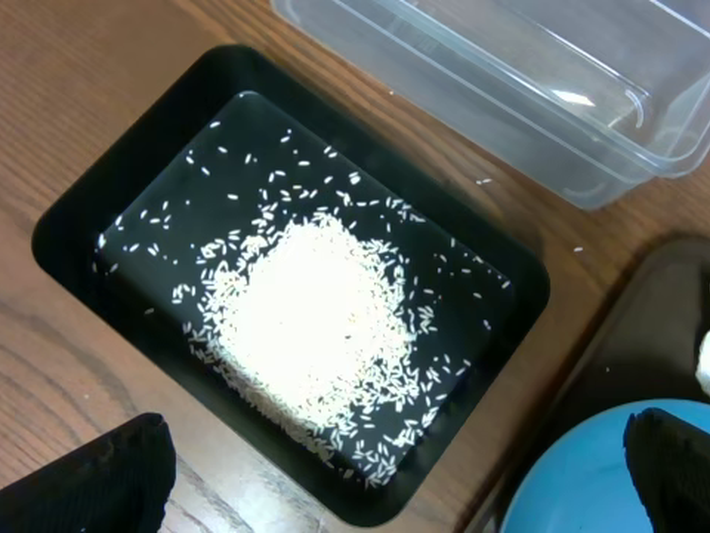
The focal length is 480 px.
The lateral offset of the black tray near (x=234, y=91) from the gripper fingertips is 11.7 centimeters left.
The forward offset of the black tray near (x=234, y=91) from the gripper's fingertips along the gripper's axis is 29.1 centimeters.
